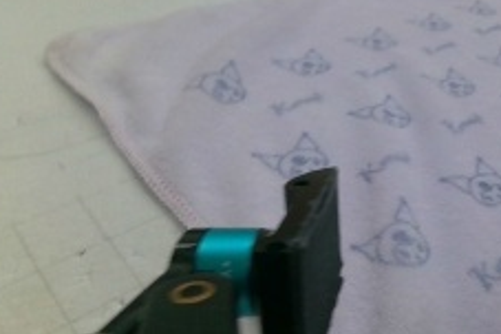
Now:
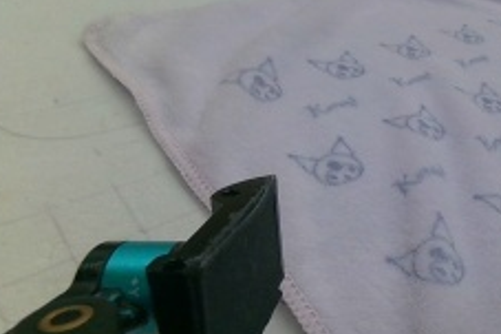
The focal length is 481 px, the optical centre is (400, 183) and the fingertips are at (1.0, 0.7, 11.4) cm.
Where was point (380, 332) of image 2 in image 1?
[345, 318]
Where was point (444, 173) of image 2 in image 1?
[409, 159]
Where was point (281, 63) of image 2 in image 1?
[244, 65]
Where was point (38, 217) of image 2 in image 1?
[3, 234]
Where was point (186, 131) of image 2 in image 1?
[149, 139]
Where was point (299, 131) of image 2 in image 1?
[263, 130]
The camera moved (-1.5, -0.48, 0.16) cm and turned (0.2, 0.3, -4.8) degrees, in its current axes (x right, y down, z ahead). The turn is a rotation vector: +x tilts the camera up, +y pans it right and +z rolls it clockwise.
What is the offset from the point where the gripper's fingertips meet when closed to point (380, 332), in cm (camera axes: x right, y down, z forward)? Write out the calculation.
In image 1: (345, 318)
Lens distortion: small
Without the rotation = (345, 318) rotated by (-0.2, -0.3, 4.8) degrees = (331, 315)
Disparity in x = 331 − 380 = -49 px
Pixels from centre = 331 − 400 = -69 px
Depth = (focal length × move right − pixels from centre × move ahead) / disparity = (481 × (-1.5) − (-69) × 0.16) / (-49) = (-721.5 − (-11.04)) / (-49) = -710.46 / (-49) = 14.5 cm
Right of the camera = (x − centre x) × depth / focal length = (380 − 400) × 14.5 / 481 = -0.6 cm
Down from the camera = (y − centre y) × depth / focal length = (332 − 183) × 14.5 / 481 = 4.5 cm
From the fingertips = (right, down, depth) − fingertips = (-0.6, 4.5, 14.5) − (1.0, 0.7, 11.4) = (-1.6, 3.8, 3.1) cm
Is that point where the fingertips would close? no
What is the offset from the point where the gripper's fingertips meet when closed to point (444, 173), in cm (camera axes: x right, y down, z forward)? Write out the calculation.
In image 1: (409, 159)
Lens distortion: small
Without the rotation = (409, 159) rotated by (-0.2, -0.3, 4.8) degrees = (408, 161)
Disparity in x = 408 − 444 = -36 px
Pixels from centre = 408 − 400 = 8 px
Depth = (focal length × move right − pixels from centre × move ahead) / disparity = (481 × (-1.5) − 8 × 0.16) / (-36) = (-721.5 − 1.28) / (-36) = -722.78 / (-36) = 20.1 cm
Right of the camera = (x − centre x) × depth / focal length = (444 − 400) × 20.1 / 481 = 1.8 cm
Down from the camera = (y − centre y) × depth / focal length = (173 − 183) × 20.1 / 481 = -0.4 cm
From the fingertips = (right, down, depth) − fingertips = (1.8, -0.4, 20.1) − (1.0, 0.7, 11.4) = (0.8, -1.1, 8.7) cm
Is that point where the fingertips would close? no
